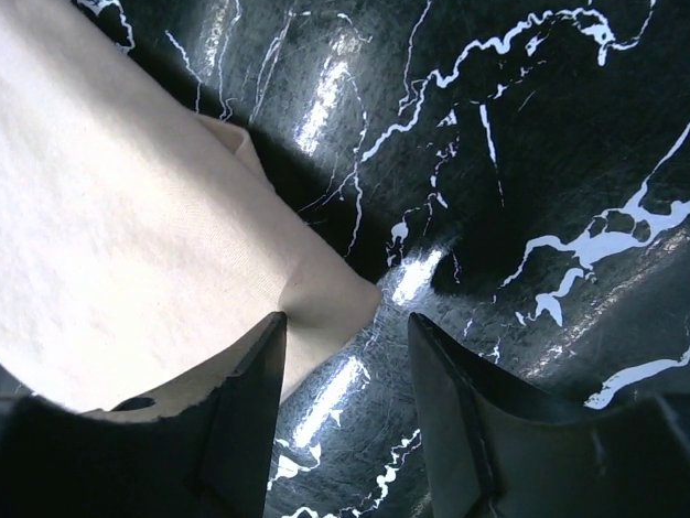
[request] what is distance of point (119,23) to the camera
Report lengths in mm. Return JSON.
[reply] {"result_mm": 165}
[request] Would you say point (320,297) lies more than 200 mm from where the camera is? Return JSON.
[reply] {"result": false}
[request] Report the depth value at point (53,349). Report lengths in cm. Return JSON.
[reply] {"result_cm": 21.8}
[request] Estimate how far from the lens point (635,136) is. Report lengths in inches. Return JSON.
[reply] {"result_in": 4.5}
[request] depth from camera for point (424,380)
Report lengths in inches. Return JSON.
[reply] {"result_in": 4.4}
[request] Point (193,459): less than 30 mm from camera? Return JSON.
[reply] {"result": false}
